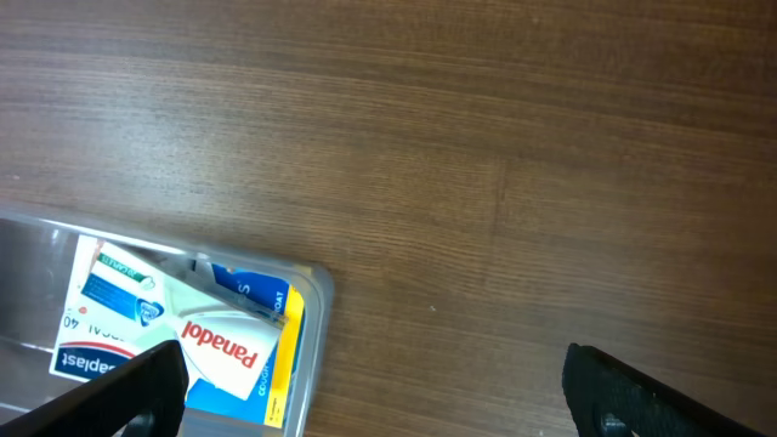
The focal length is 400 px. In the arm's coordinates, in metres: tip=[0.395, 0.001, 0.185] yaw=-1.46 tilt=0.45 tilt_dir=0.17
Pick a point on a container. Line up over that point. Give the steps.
Container: at (41, 230)
Going straight down, the gripper lands at: (394, 269)
Gap right in the picture ≈ -0.281 m
Gap up in the picture ≈ 0.028 m
Picture right, in the arm's axes = (cos(yaw), sin(yaw)) = (cos(-1.46), sin(-1.46)) = (0.111, -0.994)
Picture up, in the arm's axes = (-sin(yaw), cos(yaw)) = (0.994, 0.111)
Move = gap right × picture right + gap up × picture up = -0.281 × (0.111, -0.994) + 0.028 × (0.994, 0.111) = (-0.003, 0.282) m
New position = tip + move = (0.395, 0.001) + (-0.003, 0.282) = (0.392, 0.283) m
Length of the move = √((-0.003)² + 0.282²) = 0.282 m
Already lined up (within 0.02 m)? 0.282 ≥ 0.02, so no
